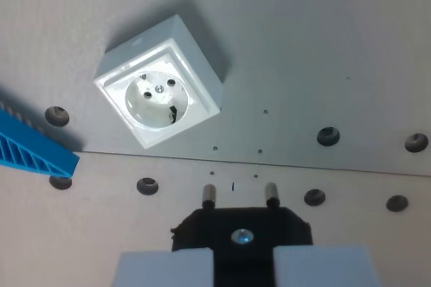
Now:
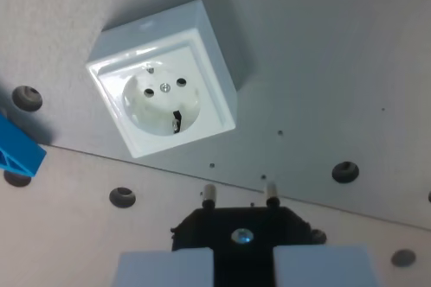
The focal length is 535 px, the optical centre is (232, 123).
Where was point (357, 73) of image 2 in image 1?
[319, 51]
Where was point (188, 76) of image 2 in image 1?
[175, 77]
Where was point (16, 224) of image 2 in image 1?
[66, 221]
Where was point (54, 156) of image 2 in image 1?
[87, 160]
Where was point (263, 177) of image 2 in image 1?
[260, 151]
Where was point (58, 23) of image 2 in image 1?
[70, 52]
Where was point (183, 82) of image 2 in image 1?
[173, 82]
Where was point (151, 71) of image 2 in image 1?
[144, 77]
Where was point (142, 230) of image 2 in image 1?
[168, 211]
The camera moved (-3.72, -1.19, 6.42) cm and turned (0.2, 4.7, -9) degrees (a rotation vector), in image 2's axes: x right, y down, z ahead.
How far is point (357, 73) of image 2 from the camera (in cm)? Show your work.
Match in image 1: (319, 51)
Lens distortion: small
With the camera's turn undone = (319, 51) rotated by (-0.2, -4.7, 9) degrees = (284, 65)
Disparity in x = 284 - 357 = -73 px
Pixels from centre = 284 - 232 = 52 px
Depth = (focal length * move right - pixels from centre * move ahead) / disparity = (535 * (-3.72) - 52 * 6.42) / (-73) = (-1990.2 - 333.84) / (-73) = -2324.04 / (-73) = 31.8 cm
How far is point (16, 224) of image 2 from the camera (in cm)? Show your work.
Match in image 1: (66, 221)
Lens distortion: small
With the camera's turn undone = (66, 221) rotated by (-0.2, -4.7, 9) degrees = (3, 194)
Disparity in y = 194 - 224 = -30 px
Pixels from centre = 194 - 123 = 71 px
Depth = (focal length * move down - pixels from centre * move ahead) / disparity = (535 * (-1.19) - 71 * 6.42) / (-30) = (-636.65 - 455.82) / (-30) = -1092.47 / (-30) = 36.4 cm
